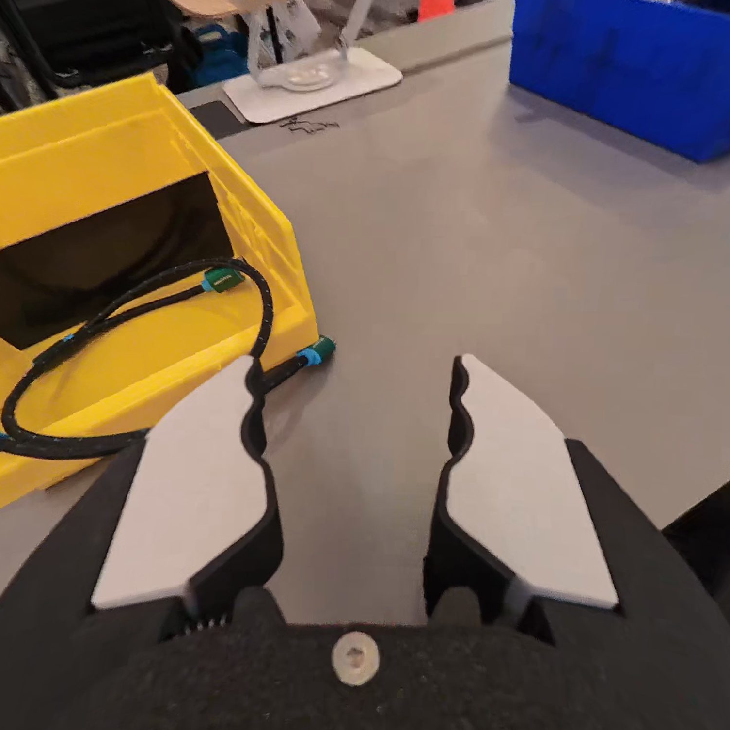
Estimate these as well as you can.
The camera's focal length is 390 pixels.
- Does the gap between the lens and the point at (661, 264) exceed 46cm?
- no
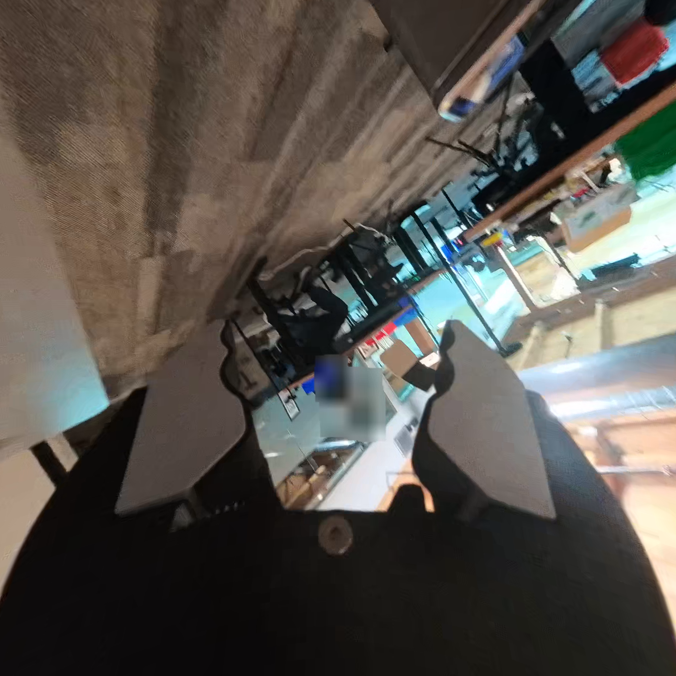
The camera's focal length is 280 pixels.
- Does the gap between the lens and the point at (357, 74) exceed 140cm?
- no
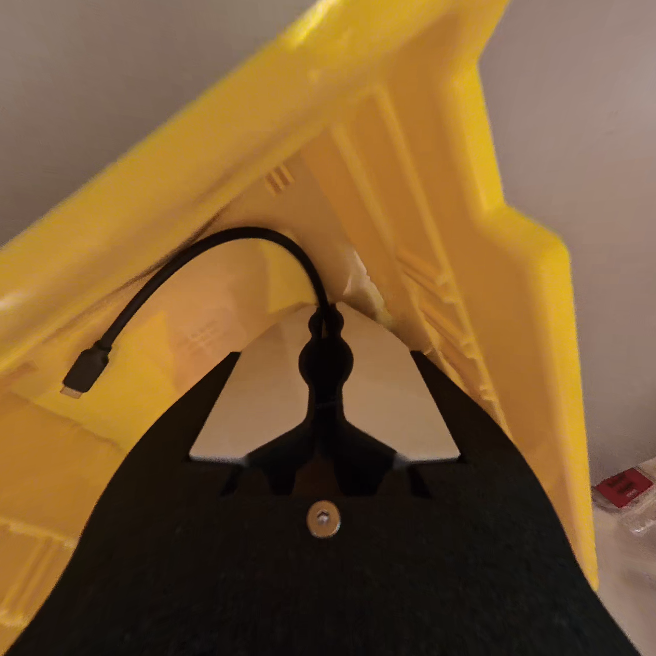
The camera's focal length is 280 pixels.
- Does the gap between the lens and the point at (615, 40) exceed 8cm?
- yes
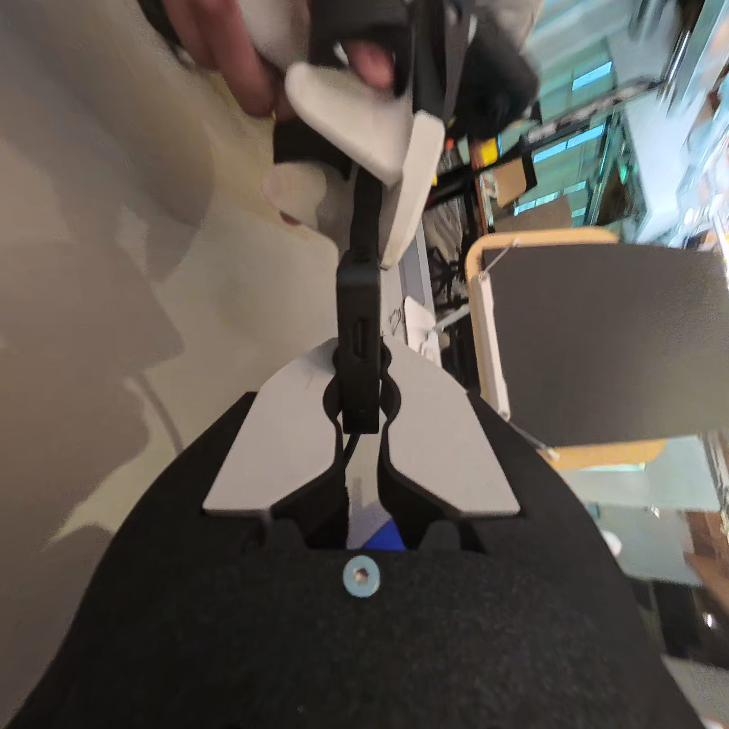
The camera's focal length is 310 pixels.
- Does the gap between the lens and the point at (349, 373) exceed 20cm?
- no
